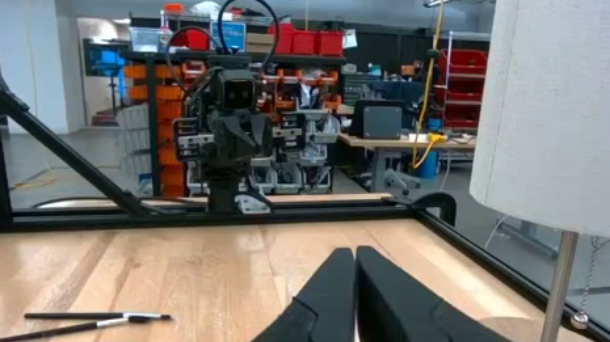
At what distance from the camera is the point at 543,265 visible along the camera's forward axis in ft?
8.29

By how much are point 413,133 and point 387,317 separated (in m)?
2.54

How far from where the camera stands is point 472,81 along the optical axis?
11.902ft

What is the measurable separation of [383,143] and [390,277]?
229.0 cm

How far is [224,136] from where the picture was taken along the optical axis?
1.835 ft

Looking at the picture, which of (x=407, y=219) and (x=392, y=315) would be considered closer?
(x=392, y=315)

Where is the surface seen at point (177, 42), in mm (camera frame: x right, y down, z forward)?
(-749, -754, 2537)

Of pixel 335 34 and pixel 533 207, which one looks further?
pixel 335 34

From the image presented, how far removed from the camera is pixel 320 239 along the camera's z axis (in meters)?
0.68

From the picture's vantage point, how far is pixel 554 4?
245 millimetres

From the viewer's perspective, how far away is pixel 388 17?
4.78m

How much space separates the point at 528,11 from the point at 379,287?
24.9cm

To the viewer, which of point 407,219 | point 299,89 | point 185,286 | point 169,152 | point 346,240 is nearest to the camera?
point 185,286

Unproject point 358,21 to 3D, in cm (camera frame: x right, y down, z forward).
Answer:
(59.7, -164.7, 476.0)

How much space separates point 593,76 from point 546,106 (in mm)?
29

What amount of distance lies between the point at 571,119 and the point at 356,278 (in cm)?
21.7

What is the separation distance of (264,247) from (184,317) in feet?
0.70

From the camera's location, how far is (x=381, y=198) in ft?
2.83

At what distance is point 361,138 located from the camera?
242.0 cm

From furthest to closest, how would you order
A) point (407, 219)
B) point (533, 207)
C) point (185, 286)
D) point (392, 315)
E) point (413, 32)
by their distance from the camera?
1. point (413, 32)
2. point (407, 219)
3. point (185, 286)
4. point (533, 207)
5. point (392, 315)

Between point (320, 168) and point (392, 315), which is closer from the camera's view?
point (392, 315)

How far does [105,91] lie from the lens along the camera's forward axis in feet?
15.89

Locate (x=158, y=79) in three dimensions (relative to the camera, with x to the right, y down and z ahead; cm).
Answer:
(-90.1, -56.1, 263.4)
